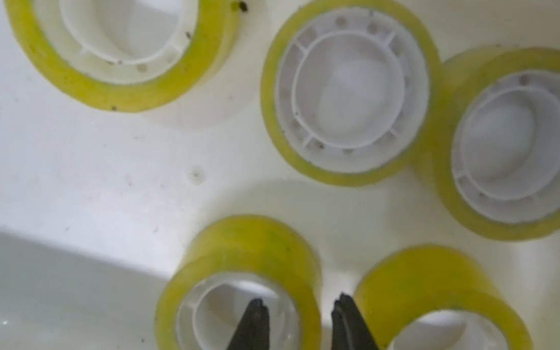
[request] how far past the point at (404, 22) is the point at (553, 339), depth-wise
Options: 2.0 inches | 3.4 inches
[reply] 2.0 inches
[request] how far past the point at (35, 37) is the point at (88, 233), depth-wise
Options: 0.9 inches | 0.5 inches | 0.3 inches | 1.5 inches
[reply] 1.5 inches
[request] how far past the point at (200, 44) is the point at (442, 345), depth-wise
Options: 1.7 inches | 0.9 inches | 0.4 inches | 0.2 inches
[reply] 1.7 inches
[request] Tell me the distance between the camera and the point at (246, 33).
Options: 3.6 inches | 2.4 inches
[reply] 3.6 inches
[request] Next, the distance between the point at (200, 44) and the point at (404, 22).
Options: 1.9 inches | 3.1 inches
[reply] 1.9 inches
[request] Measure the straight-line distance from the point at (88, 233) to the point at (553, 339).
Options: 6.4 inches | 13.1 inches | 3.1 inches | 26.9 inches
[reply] 6.4 inches
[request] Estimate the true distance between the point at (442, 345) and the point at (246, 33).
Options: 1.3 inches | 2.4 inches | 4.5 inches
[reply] 4.5 inches
